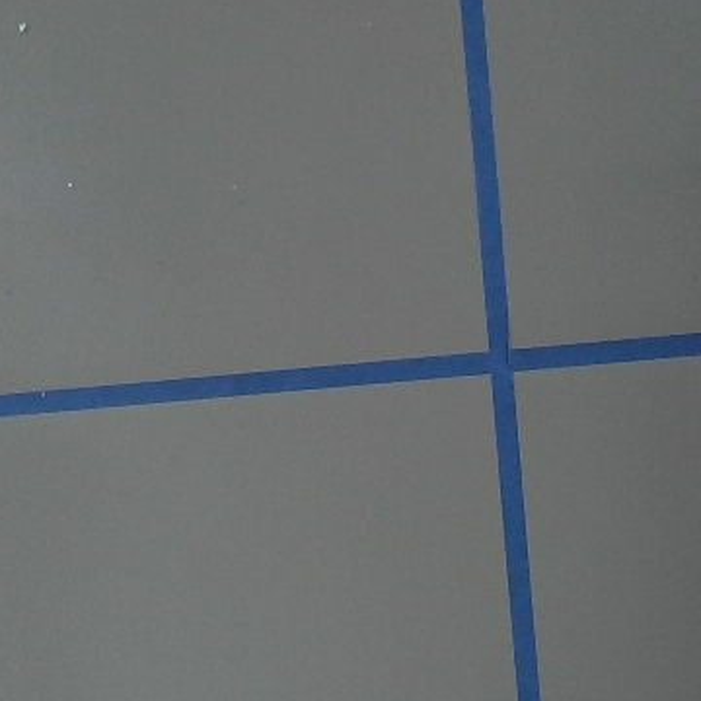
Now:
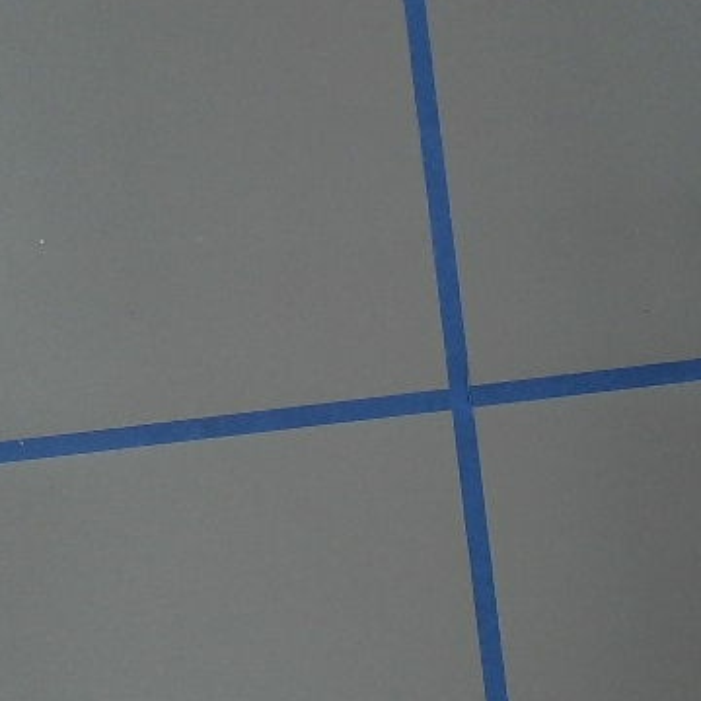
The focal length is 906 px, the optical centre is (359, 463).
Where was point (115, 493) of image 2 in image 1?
[139, 449]
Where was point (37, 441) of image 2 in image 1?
[59, 392]
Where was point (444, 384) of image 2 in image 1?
[485, 347]
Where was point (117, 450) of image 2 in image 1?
[142, 405]
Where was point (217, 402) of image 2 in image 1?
[247, 358]
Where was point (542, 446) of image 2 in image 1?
[583, 414]
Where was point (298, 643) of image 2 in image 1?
[324, 610]
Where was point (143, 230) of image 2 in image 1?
[175, 177]
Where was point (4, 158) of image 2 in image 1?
[33, 97]
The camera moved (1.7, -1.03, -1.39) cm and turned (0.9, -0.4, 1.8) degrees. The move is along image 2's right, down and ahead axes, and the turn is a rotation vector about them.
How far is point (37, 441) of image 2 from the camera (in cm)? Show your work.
In image 1: (59, 392)
Lens distortion: small
With the camera's turn undone = (59, 392) rotated by (-0.9, 0.4, -1.8) degrees = (64, 416)
Disparity in x = 64 - 37 = 27 px
Pixels from centre = 64 - 359 = -295 px
Depth = (focal length × move right - pixels from centre × move ahead) / disparity = (906 × 1.7 - (-295) × (-1.39)) / 27 = (1540.2 - 410.05) / 27 = 1130.15 / 27 = 41.9 cm
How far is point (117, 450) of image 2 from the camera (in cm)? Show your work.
In image 1: (142, 405)
Lens distortion: small
With the camera's turn undone = (142, 405) rotated by (-0.9, 0.4, -1.8) degrees = (147, 426)
Disparity in x = 147 - 117 = 30 px
Pixels from centre = 147 - 359 = -212 px
Depth = (focal length × move right - pixels from centre × move ahead) / disparity = (906 × 1.7 - (-212) × (-1.39)) / 30 = (1540.2 - 294.68) / 30 = 1245.52 / 30 = 41.5 cm
